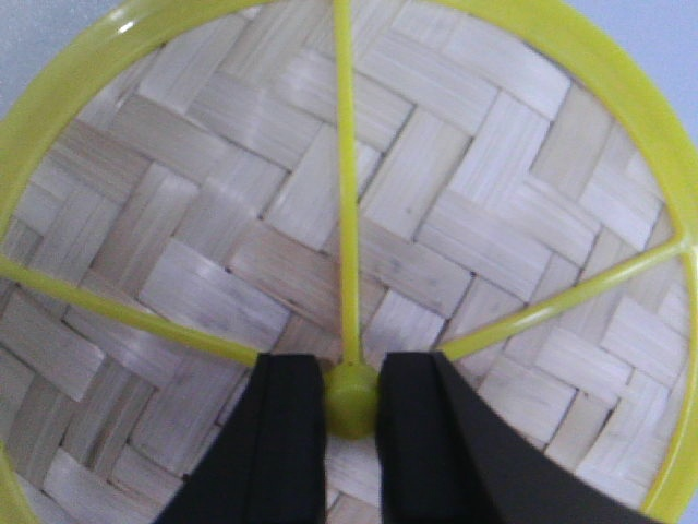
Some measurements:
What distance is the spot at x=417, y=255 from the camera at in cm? approx. 13.1 centimetres
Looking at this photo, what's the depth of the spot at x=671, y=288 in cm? approx. 14.9 centimetres
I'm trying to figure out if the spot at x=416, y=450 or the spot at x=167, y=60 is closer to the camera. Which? the spot at x=416, y=450
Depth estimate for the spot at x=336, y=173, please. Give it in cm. approx. 13.1 centimetres
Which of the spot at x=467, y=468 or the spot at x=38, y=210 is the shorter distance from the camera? the spot at x=467, y=468
